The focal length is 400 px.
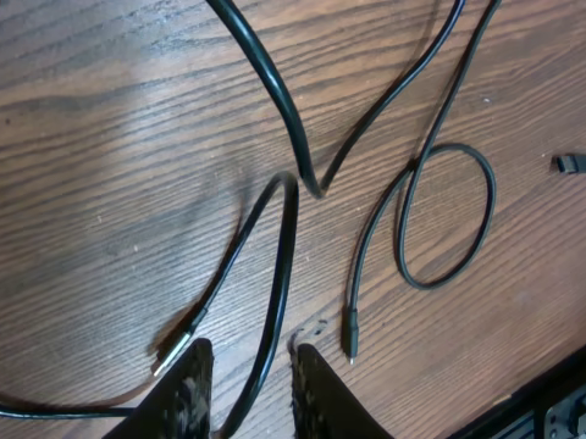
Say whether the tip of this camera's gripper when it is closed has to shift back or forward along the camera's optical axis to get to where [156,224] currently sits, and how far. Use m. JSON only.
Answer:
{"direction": "forward", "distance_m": 0.096}

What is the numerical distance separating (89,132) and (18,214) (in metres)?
0.05

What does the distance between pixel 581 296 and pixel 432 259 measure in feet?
0.66

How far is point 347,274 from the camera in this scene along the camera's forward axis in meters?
0.25

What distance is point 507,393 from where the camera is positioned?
1.257ft

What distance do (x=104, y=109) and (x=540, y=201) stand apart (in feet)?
1.01

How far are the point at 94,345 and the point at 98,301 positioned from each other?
25mm

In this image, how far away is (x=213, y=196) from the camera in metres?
0.20

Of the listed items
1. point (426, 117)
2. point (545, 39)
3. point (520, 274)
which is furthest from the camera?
point (520, 274)

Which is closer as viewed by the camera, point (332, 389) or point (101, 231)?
point (332, 389)

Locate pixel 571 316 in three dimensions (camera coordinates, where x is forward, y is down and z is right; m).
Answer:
(0.388, 0.090, 0.257)

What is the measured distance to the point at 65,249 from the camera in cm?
17.5

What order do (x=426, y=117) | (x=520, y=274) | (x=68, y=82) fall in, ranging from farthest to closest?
(x=520, y=274), (x=426, y=117), (x=68, y=82)

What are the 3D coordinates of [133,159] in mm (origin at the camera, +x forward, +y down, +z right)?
(177, -28, -73)

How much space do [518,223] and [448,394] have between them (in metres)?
0.15

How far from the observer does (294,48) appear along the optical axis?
19.5 cm

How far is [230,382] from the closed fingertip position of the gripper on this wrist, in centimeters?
16.2

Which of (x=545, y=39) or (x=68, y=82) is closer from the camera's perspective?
(x=68, y=82)

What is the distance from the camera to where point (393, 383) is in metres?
0.31

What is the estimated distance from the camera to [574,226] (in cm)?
34.5

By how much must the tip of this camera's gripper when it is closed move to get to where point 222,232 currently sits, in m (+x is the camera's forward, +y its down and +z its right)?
(0.113, -0.027, -0.028)

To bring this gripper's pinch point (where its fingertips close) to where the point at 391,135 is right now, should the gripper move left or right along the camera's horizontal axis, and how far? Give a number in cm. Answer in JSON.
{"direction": "right", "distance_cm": 6.6}

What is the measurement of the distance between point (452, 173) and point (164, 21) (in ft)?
0.64

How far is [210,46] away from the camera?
177mm

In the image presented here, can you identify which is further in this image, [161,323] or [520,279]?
[520,279]

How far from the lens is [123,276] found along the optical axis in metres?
0.19

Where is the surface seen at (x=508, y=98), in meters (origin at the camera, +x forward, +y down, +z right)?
(0.267, -0.078, 0.138)
